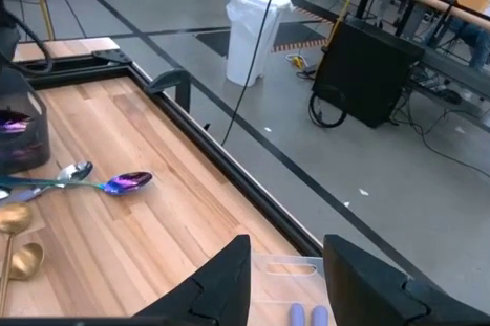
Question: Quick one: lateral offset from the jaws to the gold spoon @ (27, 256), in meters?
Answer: left by 0.273 m

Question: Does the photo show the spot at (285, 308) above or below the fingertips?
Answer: below

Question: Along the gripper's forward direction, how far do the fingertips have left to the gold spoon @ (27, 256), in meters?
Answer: 0.232 m

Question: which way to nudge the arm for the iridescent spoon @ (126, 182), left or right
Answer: left

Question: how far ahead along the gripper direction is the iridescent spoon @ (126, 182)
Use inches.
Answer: 13.6 in

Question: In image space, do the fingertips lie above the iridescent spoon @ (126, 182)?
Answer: no

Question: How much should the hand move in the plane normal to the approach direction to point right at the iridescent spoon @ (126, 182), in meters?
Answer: left by 0.197 m / down by 0.102 m

